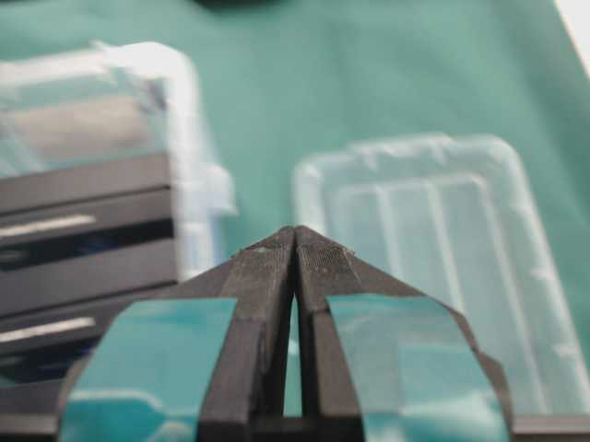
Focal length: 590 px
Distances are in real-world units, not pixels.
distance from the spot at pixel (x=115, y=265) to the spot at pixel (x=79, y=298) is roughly 0.031 metres
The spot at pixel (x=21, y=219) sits 0.402 metres from the camera.
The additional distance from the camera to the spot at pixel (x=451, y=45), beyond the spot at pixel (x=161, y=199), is 0.198 metres.
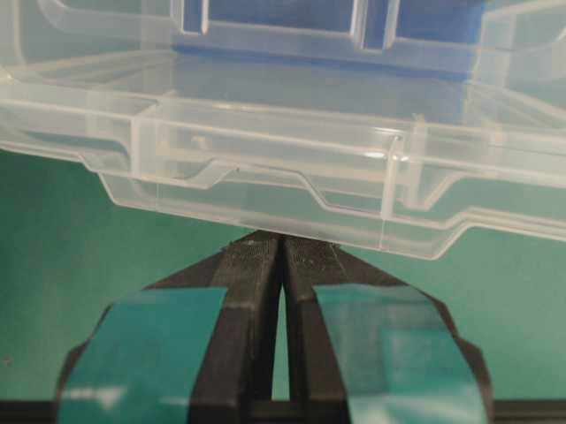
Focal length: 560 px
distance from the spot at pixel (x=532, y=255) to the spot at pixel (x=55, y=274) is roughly 0.285 metres
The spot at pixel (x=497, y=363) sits 0.337 metres from the camera.
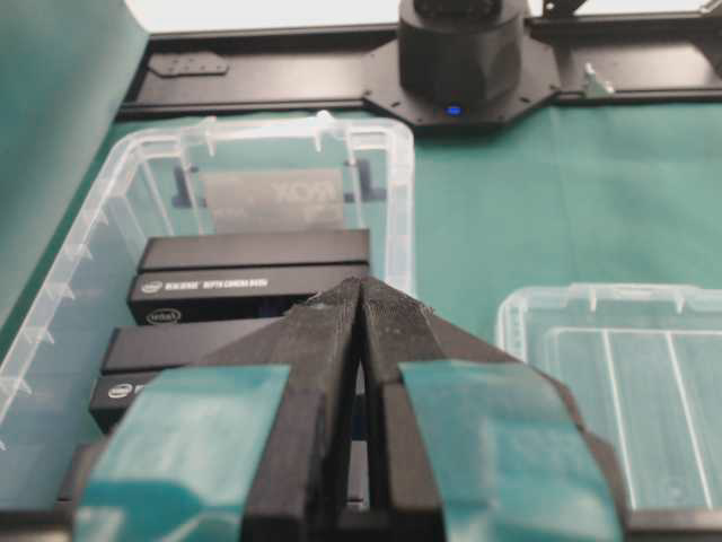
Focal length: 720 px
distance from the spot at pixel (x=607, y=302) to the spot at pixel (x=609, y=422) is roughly 0.101 metres
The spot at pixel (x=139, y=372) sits 0.379 metres from the camera.
